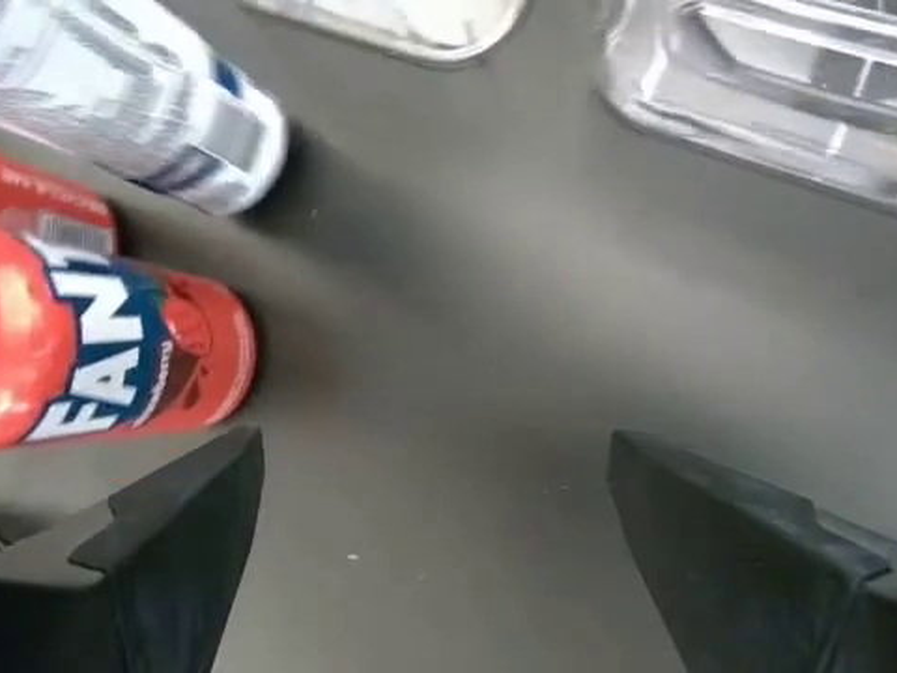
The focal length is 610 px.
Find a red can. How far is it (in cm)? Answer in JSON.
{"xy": [23, 339], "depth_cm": 15.9}
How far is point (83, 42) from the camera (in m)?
0.160
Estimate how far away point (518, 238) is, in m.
0.230
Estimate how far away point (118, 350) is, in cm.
18.4
